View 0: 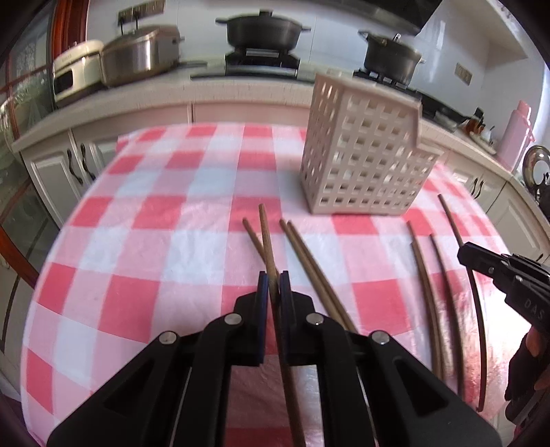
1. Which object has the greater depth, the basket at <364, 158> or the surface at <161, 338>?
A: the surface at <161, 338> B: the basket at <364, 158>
B: the basket at <364, 158>
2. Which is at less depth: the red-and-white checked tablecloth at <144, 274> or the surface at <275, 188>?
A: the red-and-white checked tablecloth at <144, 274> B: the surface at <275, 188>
A: the red-and-white checked tablecloth at <144, 274>
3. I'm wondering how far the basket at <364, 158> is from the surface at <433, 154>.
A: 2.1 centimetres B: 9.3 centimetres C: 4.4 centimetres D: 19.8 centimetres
B: 9.3 centimetres
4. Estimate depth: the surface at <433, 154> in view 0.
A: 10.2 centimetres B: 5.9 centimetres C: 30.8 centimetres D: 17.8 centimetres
D: 17.8 centimetres
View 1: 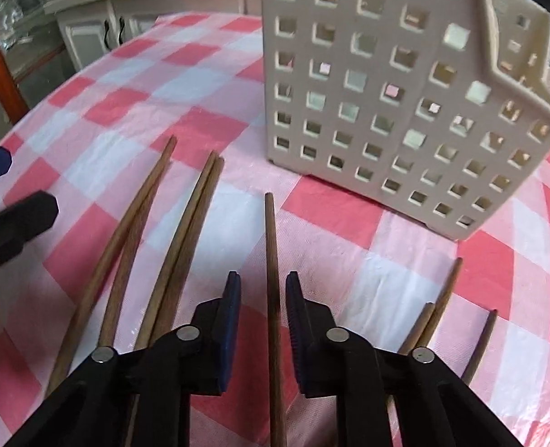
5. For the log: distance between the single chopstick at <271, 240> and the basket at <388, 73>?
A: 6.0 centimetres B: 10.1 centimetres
B: 10.1 centimetres
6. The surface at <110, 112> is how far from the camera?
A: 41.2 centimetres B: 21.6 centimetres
B: 21.6 centimetres
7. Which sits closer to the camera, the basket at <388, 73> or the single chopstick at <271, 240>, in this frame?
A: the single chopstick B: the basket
B: the basket
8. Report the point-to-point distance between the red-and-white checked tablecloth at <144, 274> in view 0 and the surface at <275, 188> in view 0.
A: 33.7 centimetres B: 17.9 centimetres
B: 17.9 centimetres
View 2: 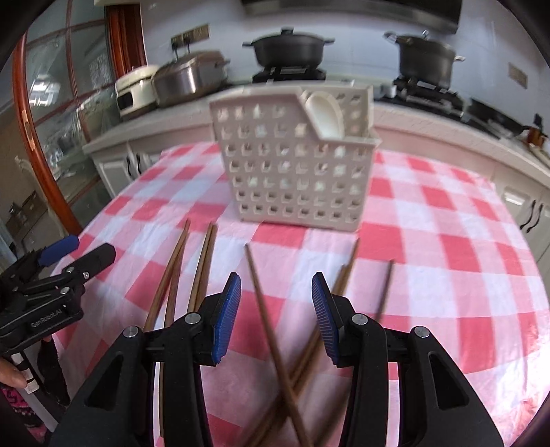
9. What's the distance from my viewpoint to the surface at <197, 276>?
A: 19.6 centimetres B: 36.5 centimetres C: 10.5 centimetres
A: 19.6 centimetres
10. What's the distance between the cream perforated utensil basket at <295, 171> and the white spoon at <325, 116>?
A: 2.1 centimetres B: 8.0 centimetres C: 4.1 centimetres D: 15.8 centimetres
B: 8.0 centimetres
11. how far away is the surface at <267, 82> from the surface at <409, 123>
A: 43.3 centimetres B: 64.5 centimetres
A: 43.3 centimetres
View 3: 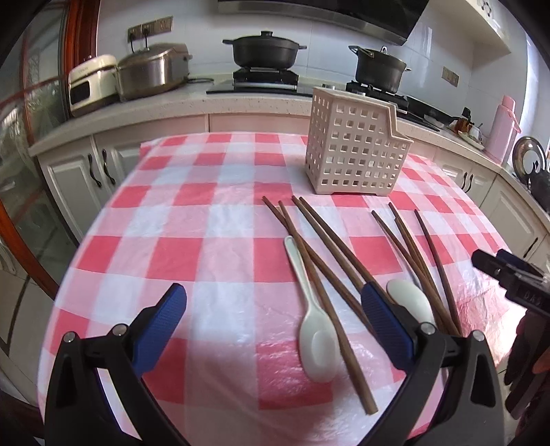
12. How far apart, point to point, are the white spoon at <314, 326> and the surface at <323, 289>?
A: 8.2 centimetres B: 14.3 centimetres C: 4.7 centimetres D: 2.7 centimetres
C: 4.7 centimetres
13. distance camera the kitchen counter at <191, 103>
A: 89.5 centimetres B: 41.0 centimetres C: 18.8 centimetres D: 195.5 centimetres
B: 41.0 centimetres
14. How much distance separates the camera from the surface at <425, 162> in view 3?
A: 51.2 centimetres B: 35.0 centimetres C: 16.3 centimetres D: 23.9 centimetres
A: 51.2 centimetres
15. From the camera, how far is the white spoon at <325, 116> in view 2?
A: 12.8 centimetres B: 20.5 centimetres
B: 20.5 centimetres
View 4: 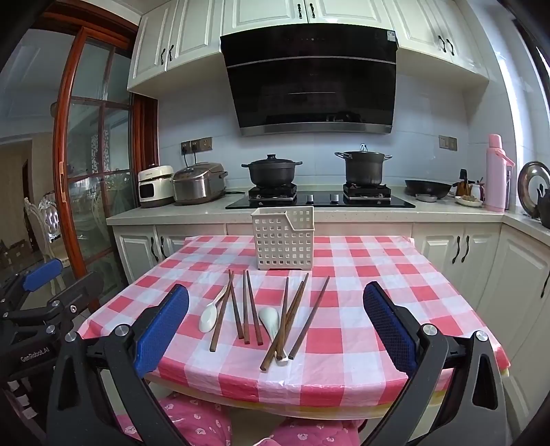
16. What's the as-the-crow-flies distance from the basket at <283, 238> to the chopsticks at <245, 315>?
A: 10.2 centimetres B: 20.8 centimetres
B: 20.8 centimetres
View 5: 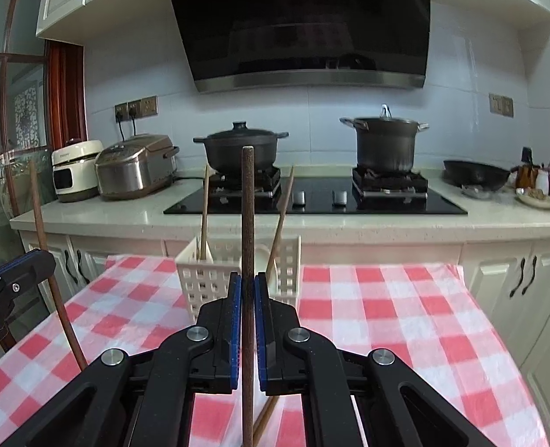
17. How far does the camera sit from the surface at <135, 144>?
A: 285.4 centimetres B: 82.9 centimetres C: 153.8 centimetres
B: 82.9 centimetres
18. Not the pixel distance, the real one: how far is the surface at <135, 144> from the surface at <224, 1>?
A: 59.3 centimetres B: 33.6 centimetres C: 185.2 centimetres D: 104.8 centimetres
A: 59.3 centimetres
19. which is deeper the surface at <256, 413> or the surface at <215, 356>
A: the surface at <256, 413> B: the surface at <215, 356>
A: the surface at <256, 413>
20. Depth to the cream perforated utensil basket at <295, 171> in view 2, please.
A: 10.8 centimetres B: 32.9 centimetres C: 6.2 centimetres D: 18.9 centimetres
D: 18.9 centimetres
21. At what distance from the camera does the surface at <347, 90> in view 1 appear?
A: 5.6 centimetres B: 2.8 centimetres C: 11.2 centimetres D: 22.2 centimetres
C: 11.2 centimetres
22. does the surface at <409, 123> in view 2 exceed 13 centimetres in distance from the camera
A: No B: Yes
B: Yes
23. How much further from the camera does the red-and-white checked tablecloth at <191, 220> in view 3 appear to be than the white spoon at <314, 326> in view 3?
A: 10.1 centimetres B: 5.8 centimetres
A: 10.1 centimetres
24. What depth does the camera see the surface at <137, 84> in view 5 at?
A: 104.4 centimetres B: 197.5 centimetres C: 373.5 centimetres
A: 104.4 centimetres
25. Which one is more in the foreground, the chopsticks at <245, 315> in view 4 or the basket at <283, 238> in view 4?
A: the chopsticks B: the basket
A: the chopsticks
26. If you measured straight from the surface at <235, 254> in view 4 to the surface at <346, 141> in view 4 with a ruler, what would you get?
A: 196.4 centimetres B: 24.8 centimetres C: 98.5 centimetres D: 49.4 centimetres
C: 98.5 centimetres
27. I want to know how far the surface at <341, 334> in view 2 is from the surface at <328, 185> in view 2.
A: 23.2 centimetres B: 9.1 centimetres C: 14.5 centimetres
C: 14.5 centimetres
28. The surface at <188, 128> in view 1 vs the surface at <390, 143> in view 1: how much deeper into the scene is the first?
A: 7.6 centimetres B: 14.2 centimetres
A: 7.6 centimetres
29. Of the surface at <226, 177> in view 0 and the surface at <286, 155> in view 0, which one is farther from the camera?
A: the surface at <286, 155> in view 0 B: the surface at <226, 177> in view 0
A: the surface at <286, 155> in view 0
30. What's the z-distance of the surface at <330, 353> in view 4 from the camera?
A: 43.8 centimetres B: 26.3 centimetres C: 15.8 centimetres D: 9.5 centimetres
B: 26.3 centimetres
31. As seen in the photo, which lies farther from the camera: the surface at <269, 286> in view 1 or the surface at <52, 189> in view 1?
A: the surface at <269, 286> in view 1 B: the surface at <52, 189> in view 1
B: the surface at <52, 189> in view 1
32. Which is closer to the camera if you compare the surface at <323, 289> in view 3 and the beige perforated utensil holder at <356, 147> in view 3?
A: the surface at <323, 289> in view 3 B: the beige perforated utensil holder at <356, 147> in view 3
A: the surface at <323, 289> in view 3
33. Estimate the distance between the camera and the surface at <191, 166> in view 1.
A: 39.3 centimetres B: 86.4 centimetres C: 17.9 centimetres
C: 17.9 centimetres
